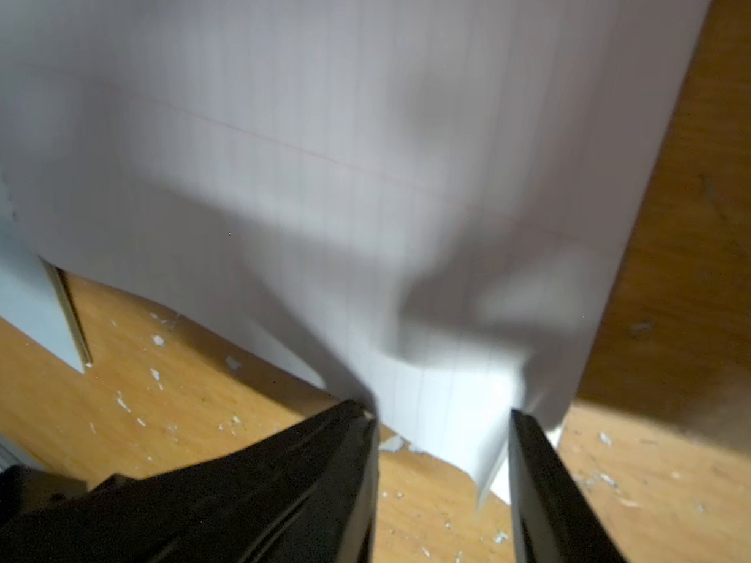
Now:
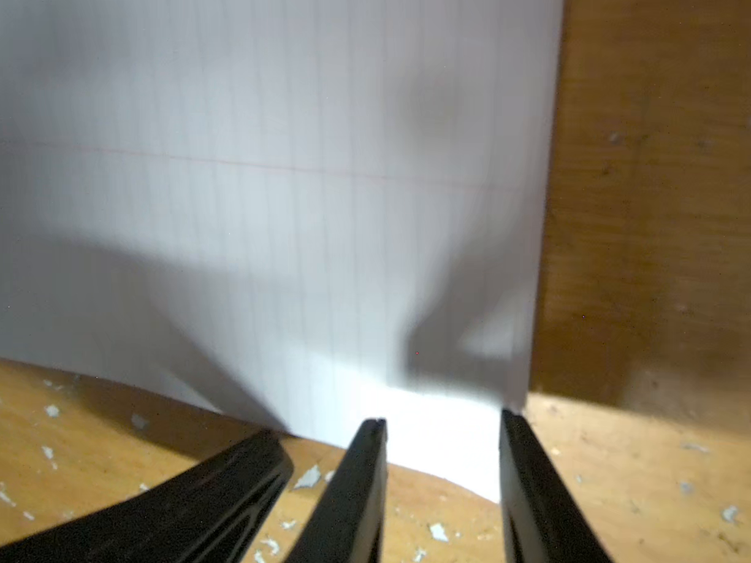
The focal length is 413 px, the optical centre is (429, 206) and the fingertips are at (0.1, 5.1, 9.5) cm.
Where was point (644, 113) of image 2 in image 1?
out of view
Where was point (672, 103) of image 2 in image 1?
out of view
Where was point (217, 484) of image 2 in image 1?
[307, 450]
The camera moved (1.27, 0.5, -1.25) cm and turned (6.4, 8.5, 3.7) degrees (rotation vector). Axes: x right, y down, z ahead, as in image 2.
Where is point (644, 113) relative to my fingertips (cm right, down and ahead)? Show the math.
Same point in image 1: out of view, so can't triangulate
Depth by eye ≈ 8.0 cm
Right of the camera = (x - centre x) * depth / focal length = (644 - 429) * 8.0 / 413 = 4.2 cm
Down from the camera = (y - centre y) * depth / focal length = (113 - 206) * 8.0 / 413 = -1.8 cm
Offset = (right, down, depth) - fingertips = (4.2, -1.8, 8.0) - (0.1, 5.1, 9.5) = (4.1, -6.9, -1.5) cm
Would the fingertips close on that exact spot? no
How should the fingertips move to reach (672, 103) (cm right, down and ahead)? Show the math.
Same point in image 1: out of view, so can't triangulate
Depth by eye ≈ 7.8 cm
Right of the camera ≈ 4.6 cm
Down from the camera ≈ -1.8 cm
Offset = (right, down, depth) - fingertips = (4.6, -1.8, 7.8) - (0.1, 5.1, 9.5) = (4.5, -6.9, -1.7) cm
Would the fingertips close on that exact spot? no
